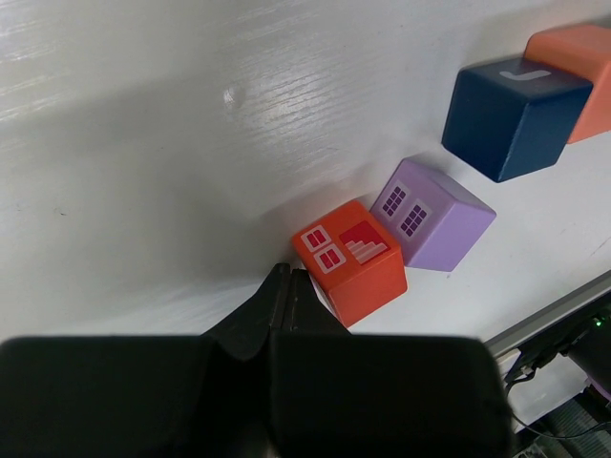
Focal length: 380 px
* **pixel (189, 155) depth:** 10.3 centimetres
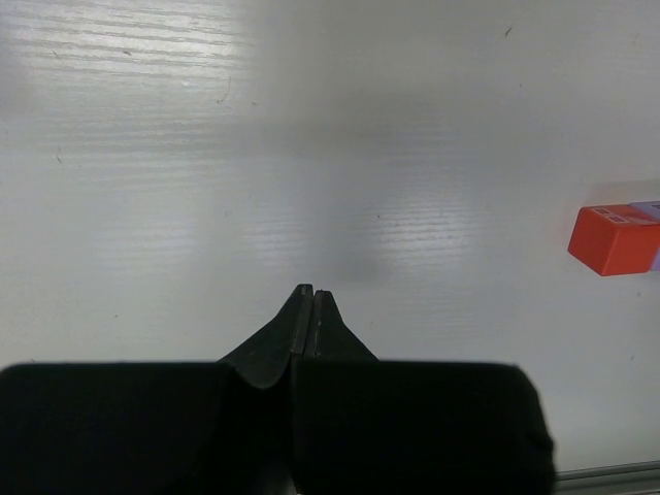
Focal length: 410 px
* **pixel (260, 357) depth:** 8.4 centimetres
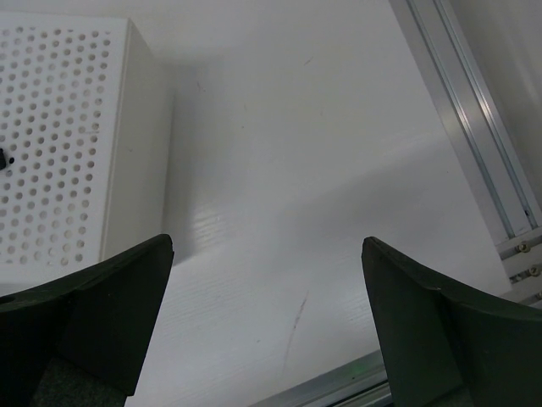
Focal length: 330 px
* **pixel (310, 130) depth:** 36.0 centimetres
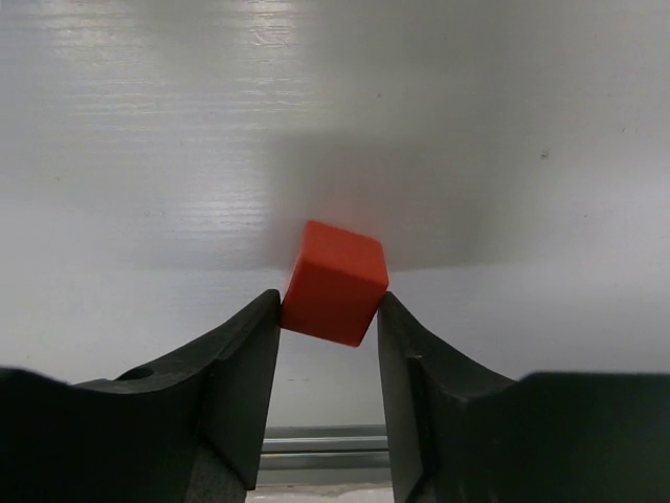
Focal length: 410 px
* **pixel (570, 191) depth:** 14.6 centimetres
